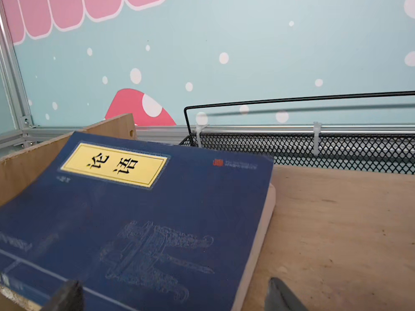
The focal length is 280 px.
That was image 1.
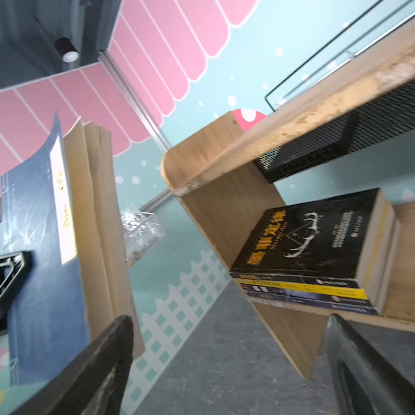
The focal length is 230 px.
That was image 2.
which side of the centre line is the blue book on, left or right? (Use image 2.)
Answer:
Left
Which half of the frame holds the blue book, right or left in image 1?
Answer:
Left
